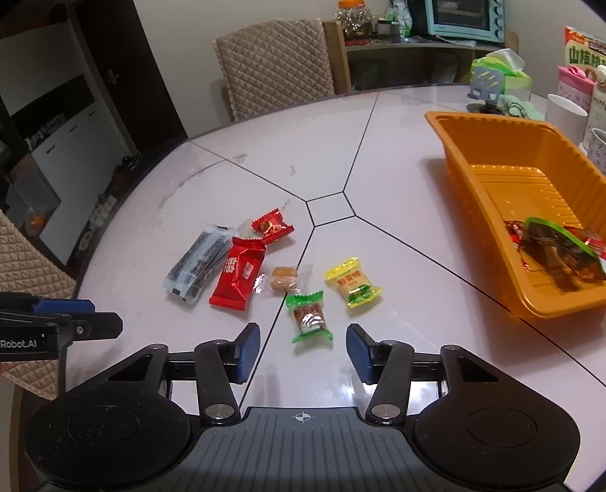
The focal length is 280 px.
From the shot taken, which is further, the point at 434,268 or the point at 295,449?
the point at 434,268

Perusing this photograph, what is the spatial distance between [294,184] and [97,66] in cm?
320.7

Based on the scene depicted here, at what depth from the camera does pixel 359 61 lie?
3.656 ft

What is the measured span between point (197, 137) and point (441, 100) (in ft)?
1.743

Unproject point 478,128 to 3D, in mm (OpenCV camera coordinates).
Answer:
(220, -167, 277)

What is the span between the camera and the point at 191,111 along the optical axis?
1.209 meters

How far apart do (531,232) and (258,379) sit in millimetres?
271

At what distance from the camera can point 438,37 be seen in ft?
2.548

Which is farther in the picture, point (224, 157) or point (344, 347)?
point (224, 157)

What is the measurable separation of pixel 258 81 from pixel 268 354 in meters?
1.097

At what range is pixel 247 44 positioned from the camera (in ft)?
2.777

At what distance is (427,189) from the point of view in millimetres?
298

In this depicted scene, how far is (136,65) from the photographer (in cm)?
190.8

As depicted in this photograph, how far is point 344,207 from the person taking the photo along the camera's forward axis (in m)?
0.304

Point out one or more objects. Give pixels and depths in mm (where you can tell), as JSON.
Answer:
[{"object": "small red candy", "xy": [272, 225], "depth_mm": 276}, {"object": "black-and-clear bar packet", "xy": [198, 265]}, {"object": "green candy", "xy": [309, 316], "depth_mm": 210}, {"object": "brown candy", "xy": [283, 279], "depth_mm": 240}, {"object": "big red packet", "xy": [238, 276], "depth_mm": 233}, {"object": "orange tray", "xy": [470, 162]}]

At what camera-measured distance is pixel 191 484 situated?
3.4cm

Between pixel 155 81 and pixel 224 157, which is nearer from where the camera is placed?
pixel 224 157

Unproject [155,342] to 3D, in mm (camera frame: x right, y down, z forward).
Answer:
(-143, 78, 239)
